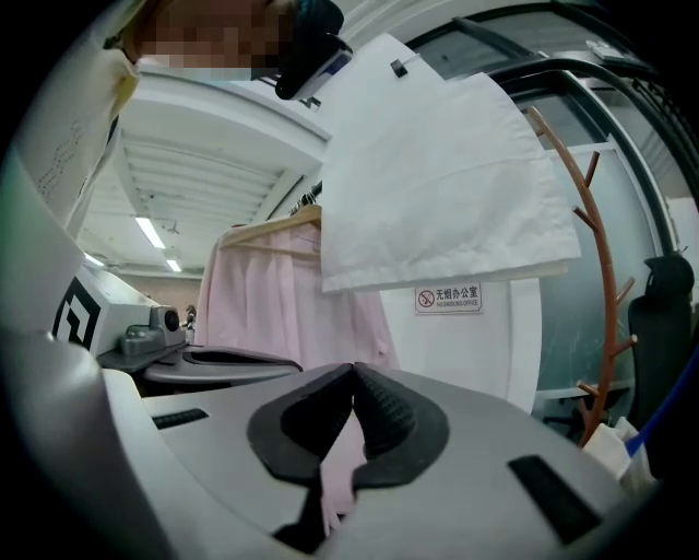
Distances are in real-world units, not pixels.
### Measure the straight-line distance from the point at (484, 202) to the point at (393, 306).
That's roughly 59.8 centimeters.

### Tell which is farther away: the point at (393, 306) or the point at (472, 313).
Probably the point at (393, 306).

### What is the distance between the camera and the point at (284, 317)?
About 31.6 centimeters from the camera.

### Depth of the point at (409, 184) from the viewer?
Looks like 21.0 centimeters.

